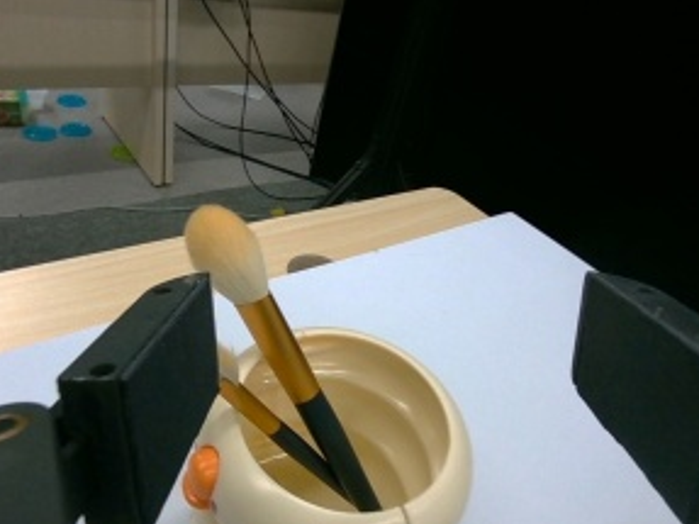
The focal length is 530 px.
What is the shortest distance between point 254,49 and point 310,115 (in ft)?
1.705

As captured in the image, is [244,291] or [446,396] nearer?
[244,291]

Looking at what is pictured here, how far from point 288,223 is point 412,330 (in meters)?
0.176

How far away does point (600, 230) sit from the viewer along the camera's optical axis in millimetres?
1030

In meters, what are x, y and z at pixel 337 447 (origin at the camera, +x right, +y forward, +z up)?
(-0.005, 0.201, -0.071)

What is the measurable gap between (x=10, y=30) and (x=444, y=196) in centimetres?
112.9

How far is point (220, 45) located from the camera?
1.453 meters

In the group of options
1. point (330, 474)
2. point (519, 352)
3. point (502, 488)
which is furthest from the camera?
point (519, 352)

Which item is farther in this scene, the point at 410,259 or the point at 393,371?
the point at 410,259

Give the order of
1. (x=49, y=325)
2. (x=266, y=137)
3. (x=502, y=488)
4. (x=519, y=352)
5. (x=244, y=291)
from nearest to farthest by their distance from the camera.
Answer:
1. (x=244, y=291)
2. (x=502, y=488)
3. (x=49, y=325)
4. (x=519, y=352)
5. (x=266, y=137)

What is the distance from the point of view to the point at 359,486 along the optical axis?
202 millimetres

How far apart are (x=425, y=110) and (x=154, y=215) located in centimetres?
80.6

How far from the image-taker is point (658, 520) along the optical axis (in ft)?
0.977

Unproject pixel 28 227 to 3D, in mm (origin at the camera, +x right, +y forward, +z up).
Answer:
(-829, 1367, 88)

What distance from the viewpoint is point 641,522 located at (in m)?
0.294

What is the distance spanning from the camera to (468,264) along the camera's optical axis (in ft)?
1.545

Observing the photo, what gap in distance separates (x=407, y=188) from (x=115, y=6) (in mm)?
842

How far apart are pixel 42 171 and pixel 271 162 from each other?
0.721 m

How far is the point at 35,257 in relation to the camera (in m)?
1.293

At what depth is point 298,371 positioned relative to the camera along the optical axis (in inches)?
7.73

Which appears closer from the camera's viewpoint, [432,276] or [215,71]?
[432,276]

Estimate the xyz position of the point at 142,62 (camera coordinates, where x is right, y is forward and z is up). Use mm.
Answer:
(-538, 1383, 520)

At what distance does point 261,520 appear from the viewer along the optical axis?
0.159 meters
